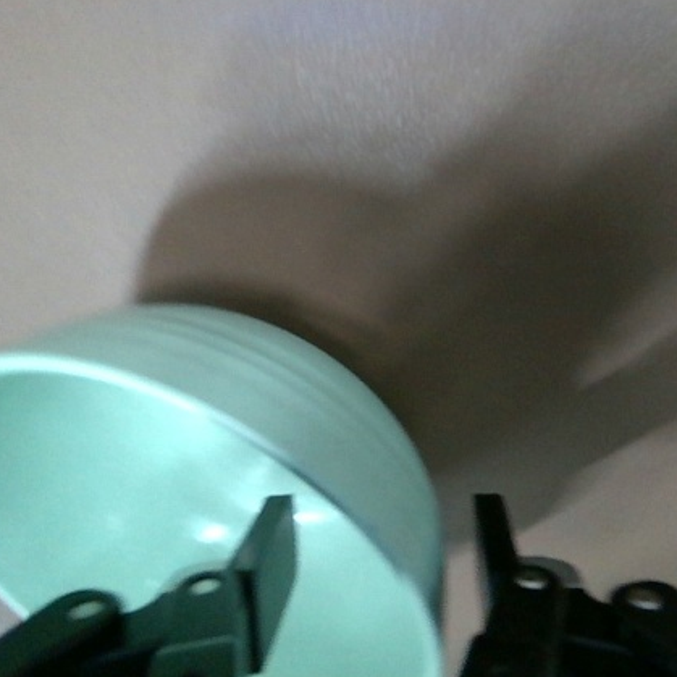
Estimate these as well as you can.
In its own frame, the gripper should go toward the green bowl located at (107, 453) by 82 millimeters left and 12 millimeters up.
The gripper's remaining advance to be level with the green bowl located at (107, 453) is 20 millimeters.
